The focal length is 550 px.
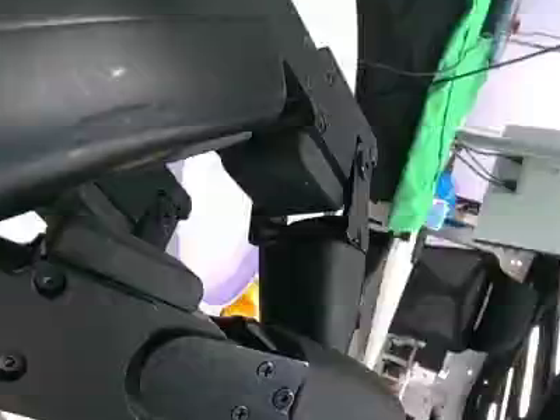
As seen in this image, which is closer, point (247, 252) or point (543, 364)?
point (247, 252)

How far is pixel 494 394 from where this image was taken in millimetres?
5561

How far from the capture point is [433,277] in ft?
7.233

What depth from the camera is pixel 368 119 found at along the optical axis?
1.024 meters

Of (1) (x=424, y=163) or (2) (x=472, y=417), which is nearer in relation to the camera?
(1) (x=424, y=163)

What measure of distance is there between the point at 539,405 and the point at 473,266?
404.6 centimetres

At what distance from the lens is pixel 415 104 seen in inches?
38.15

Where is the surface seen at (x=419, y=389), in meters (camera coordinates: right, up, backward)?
(1.466, -1.900, -5.620)

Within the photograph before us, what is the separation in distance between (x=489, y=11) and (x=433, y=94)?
1.126 feet

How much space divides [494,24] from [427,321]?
138.0 cm

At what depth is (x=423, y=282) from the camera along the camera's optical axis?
222.6 centimetres

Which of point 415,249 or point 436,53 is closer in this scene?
point 436,53

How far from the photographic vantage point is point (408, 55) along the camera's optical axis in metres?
0.918

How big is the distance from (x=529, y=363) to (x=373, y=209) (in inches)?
201.03

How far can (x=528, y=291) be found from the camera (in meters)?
2.150

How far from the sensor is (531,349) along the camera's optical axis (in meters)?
5.428

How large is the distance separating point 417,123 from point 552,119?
153.0cm

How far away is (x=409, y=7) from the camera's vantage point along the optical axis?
0.865 m

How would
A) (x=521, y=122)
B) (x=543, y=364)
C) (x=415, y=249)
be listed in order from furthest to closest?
(x=543, y=364) → (x=521, y=122) → (x=415, y=249)

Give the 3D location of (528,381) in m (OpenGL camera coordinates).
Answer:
(2.525, -1.745, -5.380)

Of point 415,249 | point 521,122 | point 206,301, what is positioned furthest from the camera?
point 521,122

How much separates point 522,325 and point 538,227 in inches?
35.21

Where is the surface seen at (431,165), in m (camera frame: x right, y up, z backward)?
(0.288, 0.083, -1.052)
